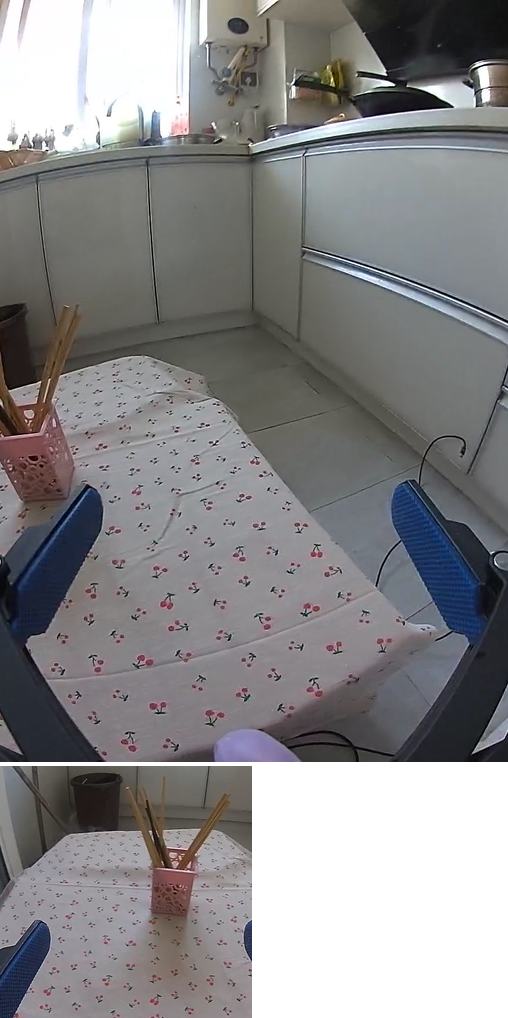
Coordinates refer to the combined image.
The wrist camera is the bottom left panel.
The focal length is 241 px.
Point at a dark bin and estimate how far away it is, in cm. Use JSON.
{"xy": [96, 801], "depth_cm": 108.2}
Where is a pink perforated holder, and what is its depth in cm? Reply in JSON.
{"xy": [172, 892], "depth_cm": 40.8}
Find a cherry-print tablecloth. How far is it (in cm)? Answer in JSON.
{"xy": [90, 914], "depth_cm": 42.5}
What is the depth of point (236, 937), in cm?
38.6
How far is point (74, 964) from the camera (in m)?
0.330
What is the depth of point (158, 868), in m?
0.387
